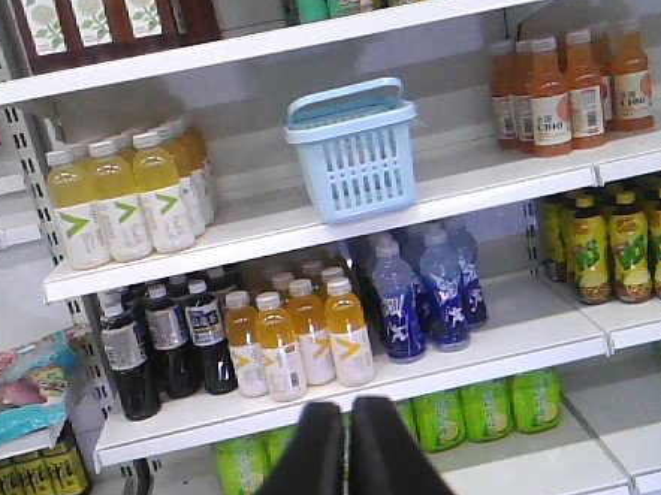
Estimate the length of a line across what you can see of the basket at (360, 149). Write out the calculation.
Real size ~ 16.6 cm
Endpoints: (301, 164), (409, 138)
Size in pixels = sqrt((409 - 301)**2 + (164 - 138)**2) = 111 px
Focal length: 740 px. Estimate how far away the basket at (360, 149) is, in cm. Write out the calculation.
Depth = focal length * real size / size in pixels = 740 * 16.6 / 111 = 110.7 cm
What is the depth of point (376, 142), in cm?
109.6
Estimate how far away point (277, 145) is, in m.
1.469
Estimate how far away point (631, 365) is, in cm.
165.2
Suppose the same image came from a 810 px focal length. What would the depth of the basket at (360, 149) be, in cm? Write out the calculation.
Depth = focal length * real size / size in pixels = 810 * 16.6 / 111 = 121.1 cm
